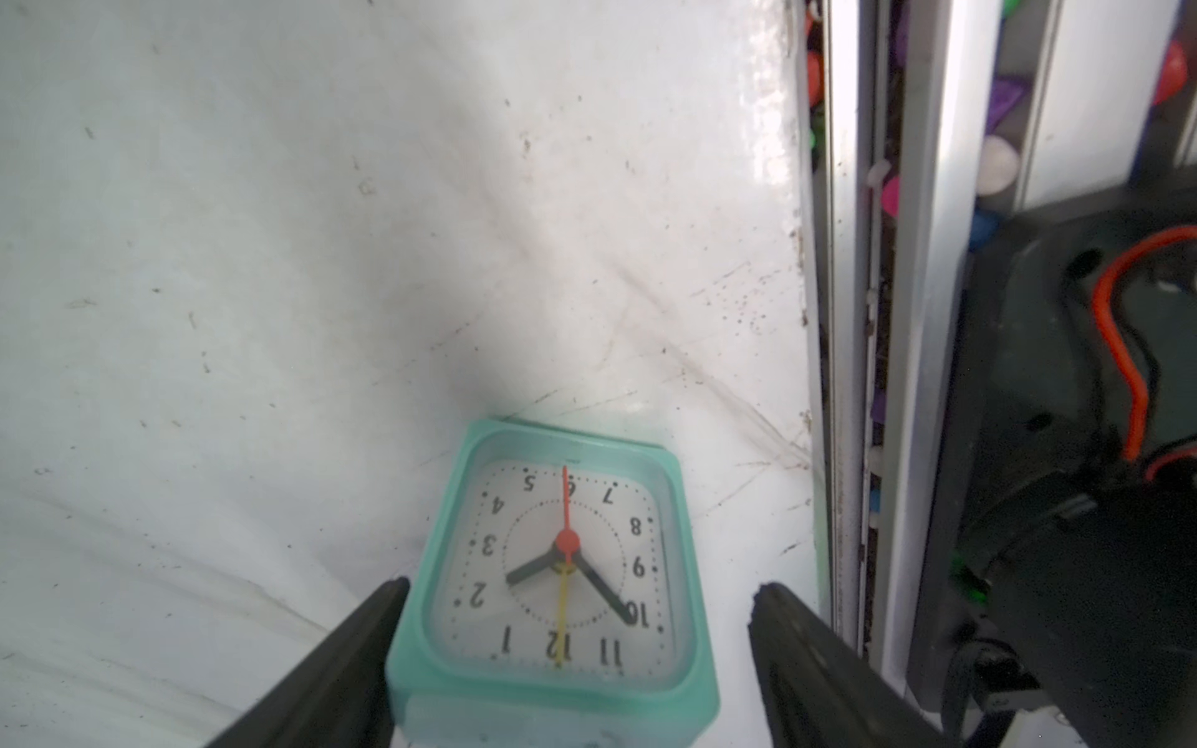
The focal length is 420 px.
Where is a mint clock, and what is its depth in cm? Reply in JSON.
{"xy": [552, 517], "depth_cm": 9.9}
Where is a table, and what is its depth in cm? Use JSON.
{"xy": [259, 259], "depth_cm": 9.8}
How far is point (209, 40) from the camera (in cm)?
7.8
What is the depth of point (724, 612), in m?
0.16
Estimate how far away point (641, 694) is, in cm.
7.5
